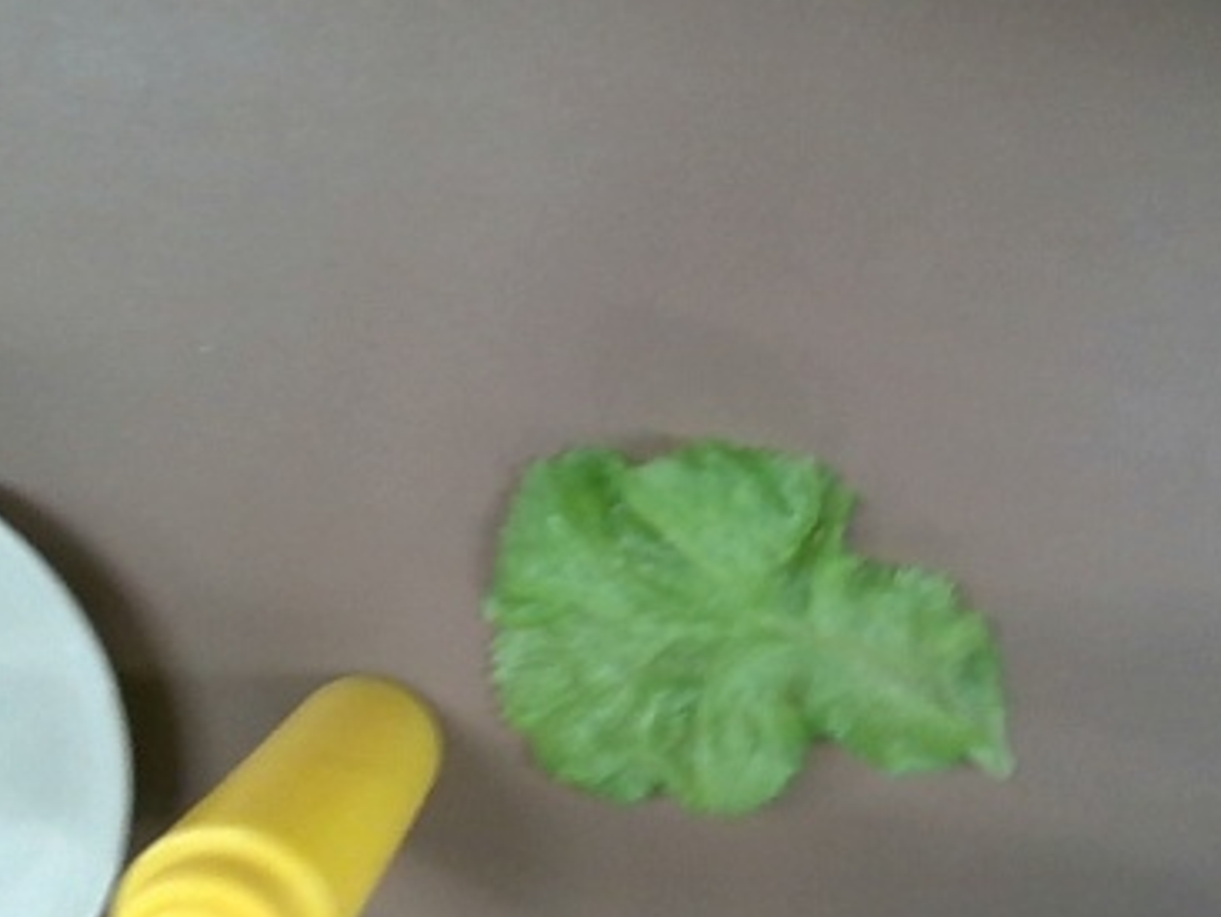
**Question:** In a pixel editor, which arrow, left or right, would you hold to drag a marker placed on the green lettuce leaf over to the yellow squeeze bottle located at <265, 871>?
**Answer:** left

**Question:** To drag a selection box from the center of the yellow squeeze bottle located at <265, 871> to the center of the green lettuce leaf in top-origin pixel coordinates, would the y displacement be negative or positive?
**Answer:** negative

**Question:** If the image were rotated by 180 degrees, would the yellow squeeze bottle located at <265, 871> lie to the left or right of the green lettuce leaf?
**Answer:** right

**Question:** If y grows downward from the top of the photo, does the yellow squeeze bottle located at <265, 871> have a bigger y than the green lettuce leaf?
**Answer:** yes

